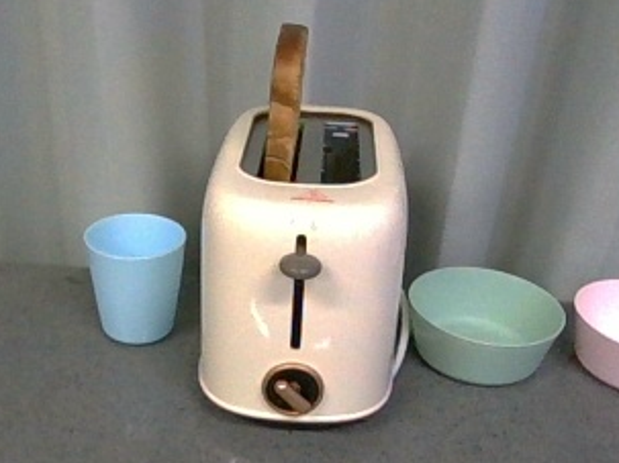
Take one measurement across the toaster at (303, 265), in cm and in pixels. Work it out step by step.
Actual size ≈ 12.3 cm
Opposite edges: (200, 264), (402, 267)
Size in the image = √((402 - 200)² + (267 - 264)²) = 202 px
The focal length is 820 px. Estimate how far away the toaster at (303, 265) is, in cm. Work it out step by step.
Distance from the camera = focal length · actual size / size in the image = 820 · 12.3 / 202 = 49.9 cm
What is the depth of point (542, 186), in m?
0.70
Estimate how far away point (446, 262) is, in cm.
71.0
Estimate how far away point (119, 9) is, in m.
0.62
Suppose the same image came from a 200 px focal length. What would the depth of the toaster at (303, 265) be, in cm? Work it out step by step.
Distance from the camera = focal length · actual size / size in the image = 200 · 12.3 / 202 = 12.2 cm
